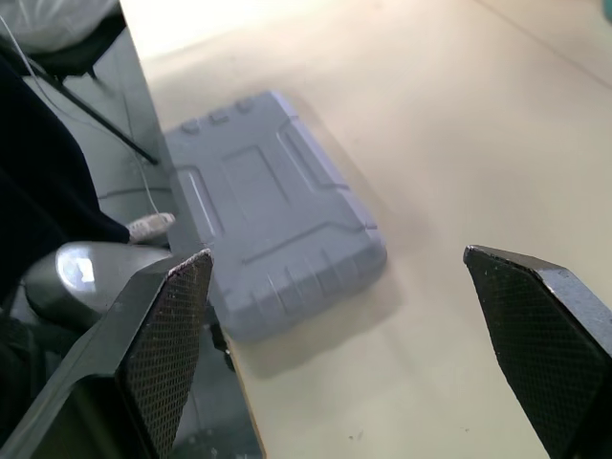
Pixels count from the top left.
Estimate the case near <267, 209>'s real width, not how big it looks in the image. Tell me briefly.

The estimated width of the case near <267, 209> is 0.109 m.

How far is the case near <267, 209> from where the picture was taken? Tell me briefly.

From the lens, the case near <267, 209> is about 0.263 m away.

